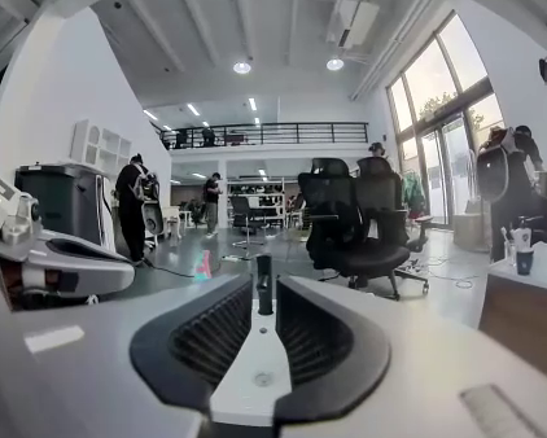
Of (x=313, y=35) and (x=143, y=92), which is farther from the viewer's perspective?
(x=143, y=92)

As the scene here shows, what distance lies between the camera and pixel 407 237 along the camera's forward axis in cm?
139.2

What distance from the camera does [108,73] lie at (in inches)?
75.02

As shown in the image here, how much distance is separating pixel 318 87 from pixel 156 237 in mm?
6594

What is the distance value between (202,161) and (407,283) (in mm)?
6199

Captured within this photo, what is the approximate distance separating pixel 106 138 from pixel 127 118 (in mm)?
688

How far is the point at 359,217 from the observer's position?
1.527m

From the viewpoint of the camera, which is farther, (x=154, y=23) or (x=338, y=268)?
(x=154, y=23)

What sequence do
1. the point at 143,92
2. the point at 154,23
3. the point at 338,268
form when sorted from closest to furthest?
the point at 338,268
the point at 154,23
the point at 143,92

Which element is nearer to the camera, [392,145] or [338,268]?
[338,268]

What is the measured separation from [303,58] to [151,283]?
7.020 m

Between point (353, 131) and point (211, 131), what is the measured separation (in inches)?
196.33

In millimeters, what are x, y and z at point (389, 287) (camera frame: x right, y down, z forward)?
(1014, 631, 1596)

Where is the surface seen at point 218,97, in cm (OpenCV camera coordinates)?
(-190.4, -410.0, 567.4)

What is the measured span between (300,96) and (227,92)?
2540 mm

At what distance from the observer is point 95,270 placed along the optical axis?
135 mm

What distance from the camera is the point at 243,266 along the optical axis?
254.1 centimetres

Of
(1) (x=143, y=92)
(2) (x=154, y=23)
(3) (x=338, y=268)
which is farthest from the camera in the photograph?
(1) (x=143, y=92)

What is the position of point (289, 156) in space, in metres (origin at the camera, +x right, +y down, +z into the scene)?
(0.525, -1.966, 5.887)

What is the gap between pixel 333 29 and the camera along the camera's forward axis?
11.208 ft

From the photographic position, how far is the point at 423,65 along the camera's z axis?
315.4cm

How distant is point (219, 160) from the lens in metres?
5.941

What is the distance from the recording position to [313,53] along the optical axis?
4738 mm
